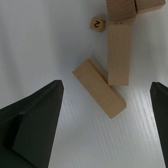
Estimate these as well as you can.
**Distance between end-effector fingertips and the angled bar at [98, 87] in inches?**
I estimate 3.2 inches.

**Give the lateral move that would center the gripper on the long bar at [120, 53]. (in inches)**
My estimate is 0.6 inches to the right.

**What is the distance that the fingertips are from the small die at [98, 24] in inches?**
3.8 inches from the fingertips.

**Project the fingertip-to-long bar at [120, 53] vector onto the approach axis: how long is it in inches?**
2.4 inches ahead.

